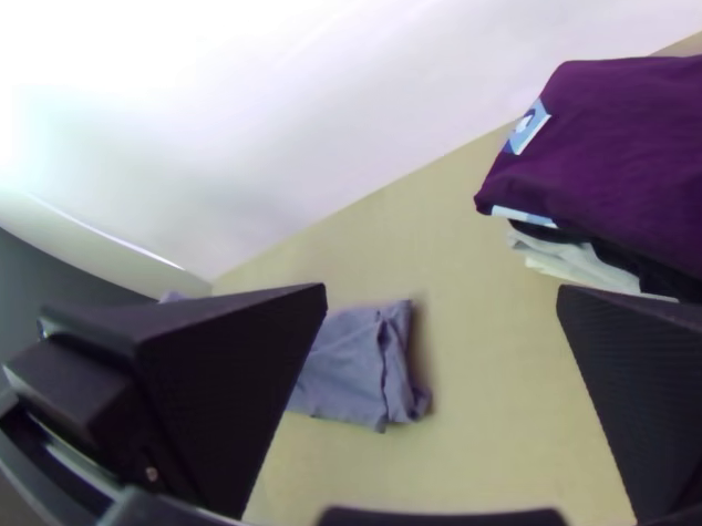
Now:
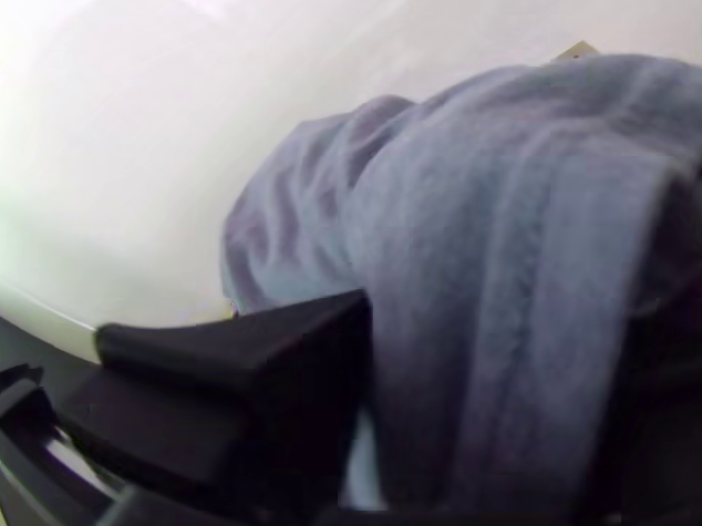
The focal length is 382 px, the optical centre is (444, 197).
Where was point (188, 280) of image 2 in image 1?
[273, 187]
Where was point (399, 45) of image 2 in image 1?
out of view
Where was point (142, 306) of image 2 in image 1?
[202, 216]
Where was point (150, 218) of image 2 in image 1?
[255, 113]
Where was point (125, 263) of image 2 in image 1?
[201, 165]
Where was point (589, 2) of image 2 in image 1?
out of view
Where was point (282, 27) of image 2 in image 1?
out of view
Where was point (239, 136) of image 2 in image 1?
[401, 33]
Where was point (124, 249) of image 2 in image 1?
[206, 149]
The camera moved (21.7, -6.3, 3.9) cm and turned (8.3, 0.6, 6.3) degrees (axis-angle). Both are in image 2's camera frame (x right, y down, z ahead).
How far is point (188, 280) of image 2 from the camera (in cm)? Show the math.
In image 1: (273, 187)
Lens distortion: too large to triangulate
Estimated depth ≈ 72.2 cm
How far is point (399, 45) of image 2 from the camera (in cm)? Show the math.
In image 1: out of view, so can't triangulate
Estimated depth ≈ 46.7 cm
